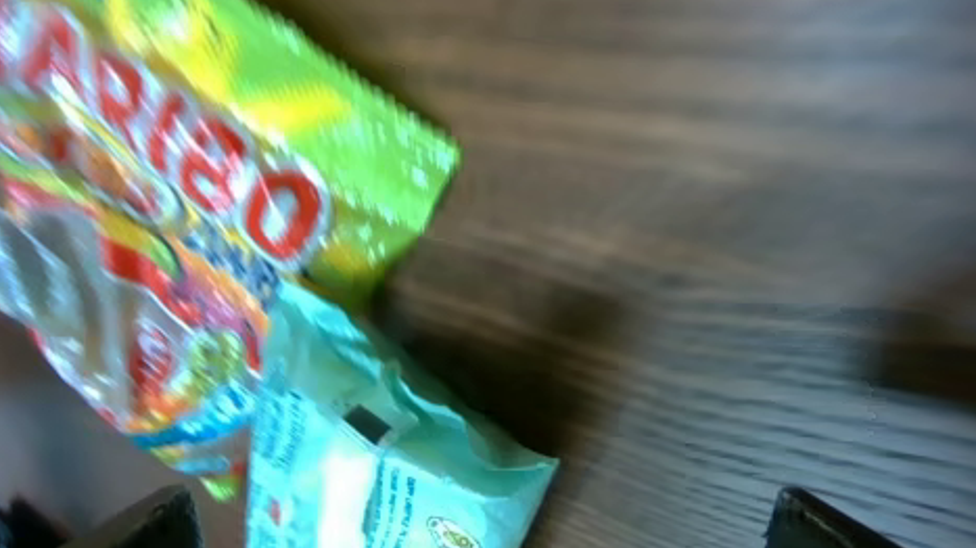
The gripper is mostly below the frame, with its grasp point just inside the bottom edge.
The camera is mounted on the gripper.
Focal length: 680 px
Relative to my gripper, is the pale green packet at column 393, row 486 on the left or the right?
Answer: left
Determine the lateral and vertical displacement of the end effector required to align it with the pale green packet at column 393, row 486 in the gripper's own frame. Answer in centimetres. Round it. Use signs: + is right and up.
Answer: [-2, -2]
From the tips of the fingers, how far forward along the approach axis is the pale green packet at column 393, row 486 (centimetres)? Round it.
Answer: 3
